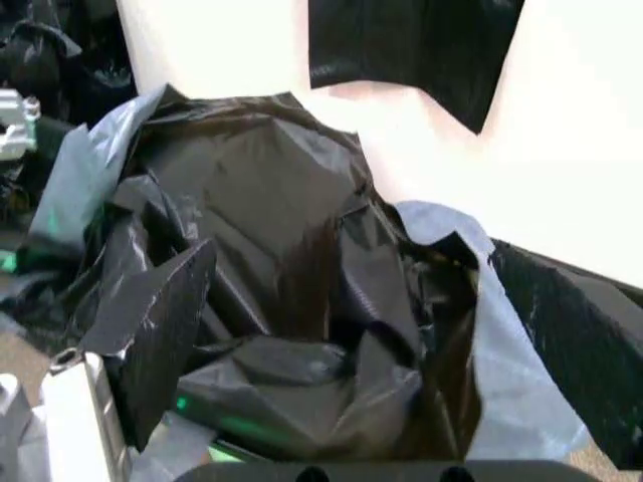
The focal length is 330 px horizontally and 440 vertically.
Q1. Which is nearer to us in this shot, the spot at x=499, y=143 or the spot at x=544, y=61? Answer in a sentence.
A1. Comparing the spot at x=499, y=143 and the spot at x=544, y=61, the smaller distance from the camera belongs to the spot at x=544, y=61.

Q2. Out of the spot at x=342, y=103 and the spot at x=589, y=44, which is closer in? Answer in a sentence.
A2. Comparing the spot at x=342, y=103 with the spot at x=589, y=44, the nearer to the camera is the spot at x=589, y=44.

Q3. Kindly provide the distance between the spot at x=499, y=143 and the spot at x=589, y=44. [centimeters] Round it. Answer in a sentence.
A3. A straight line from the spot at x=499, y=143 to the spot at x=589, y=44 would be 13 centimeters long.

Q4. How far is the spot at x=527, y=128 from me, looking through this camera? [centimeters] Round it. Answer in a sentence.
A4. The z-distance from the camera to the spot at x=527, y=128 is 47 centimeters.

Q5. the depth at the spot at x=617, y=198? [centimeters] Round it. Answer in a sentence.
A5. Measured from the camera, the spot at x=617, y=198 is 47 centimeters away.

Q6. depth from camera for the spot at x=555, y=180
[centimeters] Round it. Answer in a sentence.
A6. The depth of the spot at x=555, y=180 is 49 centimeters.

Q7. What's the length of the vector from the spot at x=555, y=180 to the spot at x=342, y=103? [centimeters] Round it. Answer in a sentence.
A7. Measured point to point, the spot at x=555, y=180 and the spot at x=342, y=103 are 34 centimeters apart.

